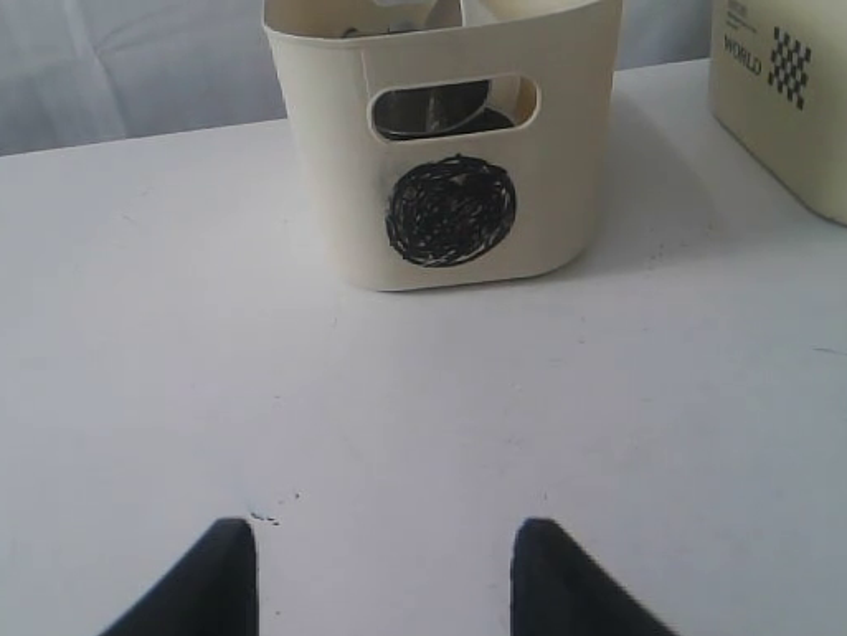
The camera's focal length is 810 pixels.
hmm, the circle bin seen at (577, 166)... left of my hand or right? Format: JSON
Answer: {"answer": "right"}
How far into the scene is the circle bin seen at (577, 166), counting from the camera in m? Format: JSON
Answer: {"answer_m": 0.407}
